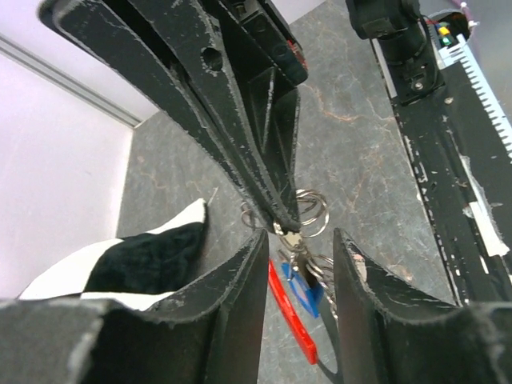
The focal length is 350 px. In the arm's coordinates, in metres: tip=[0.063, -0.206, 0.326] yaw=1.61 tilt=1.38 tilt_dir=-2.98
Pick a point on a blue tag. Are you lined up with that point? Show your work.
Blue tag: pixel (309, 295)
Going straight down, the gripper lands at: (452, 314)
Gap right in the picture ≈ -0.011 m
Gap up in the picture ≈ -0.021 m (measured in the arm's xy plane; from this camera angle, the point appears above the landing spot)
Picture right, in the arm's axes = (cos(yaw), sin(yaw)) = (cos(1.61), sin(1.61)) = (-0.039, 0.999)
Picture up, in the arm's axes = (-sin(yaw), cos(yaw)) = (-0.999, -0.039)
Move = gap right × picture right + gap up × picture up = -0.011 × (-0.039, 0.999) + (-0.021) × (-0.999, -0.039) = (0.021, -0.010) m
New position = tip + move = (0.063, -0.206) + (0.021, -0.010) = (0.084, -0.216) m
Distance to move = √(0.021² + (-0.010)²) = 0.023 m
Lined up (within 0.02 m)? 0.023 ≥ 0.02, so no
